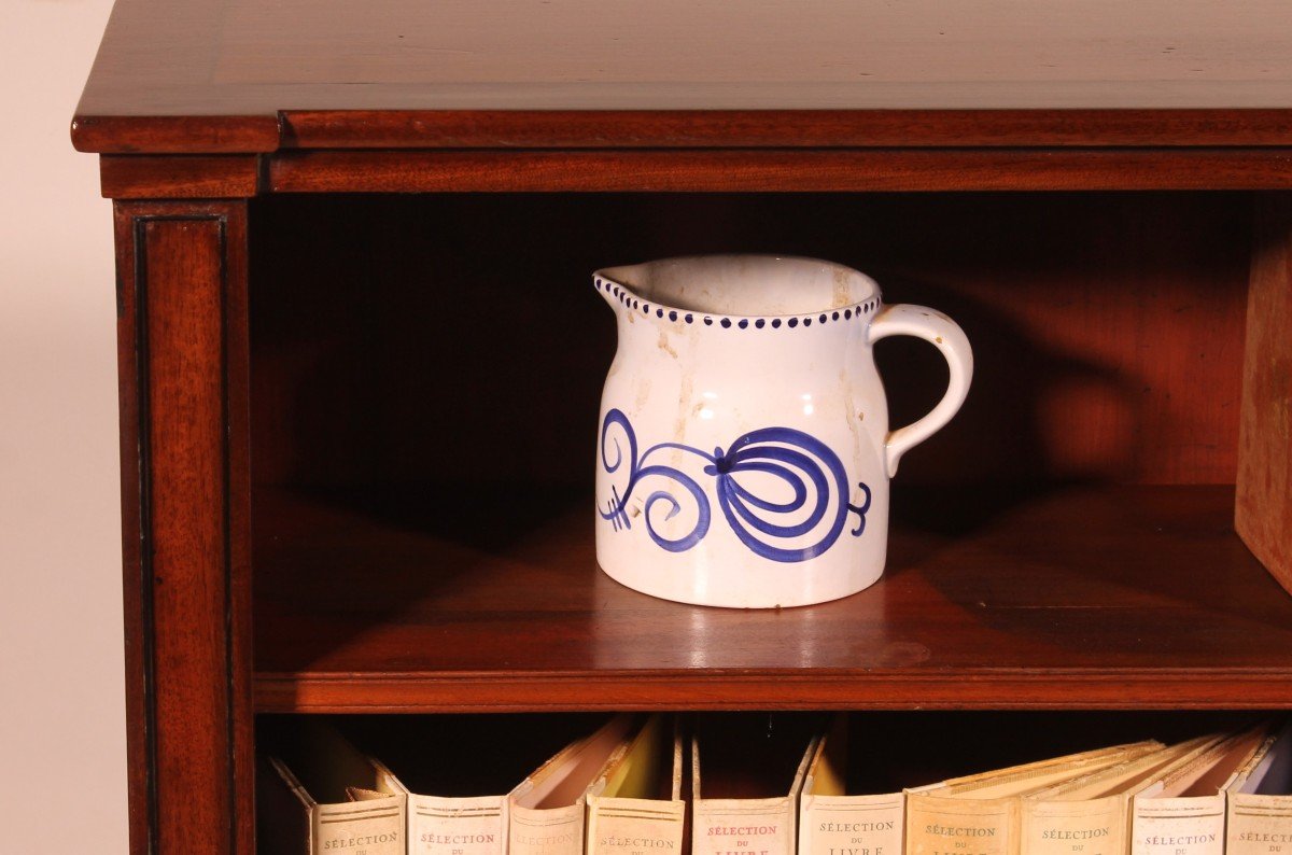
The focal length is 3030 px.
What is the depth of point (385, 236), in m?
1.615
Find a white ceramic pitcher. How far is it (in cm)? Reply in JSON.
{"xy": [754, 429], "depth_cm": 139.7}
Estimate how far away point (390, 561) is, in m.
1.502
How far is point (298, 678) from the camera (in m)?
1.359
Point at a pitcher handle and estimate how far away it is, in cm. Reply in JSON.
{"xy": [949, 351], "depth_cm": 142.4}
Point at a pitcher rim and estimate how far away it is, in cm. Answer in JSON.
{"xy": [736, 318], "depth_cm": 139.4}
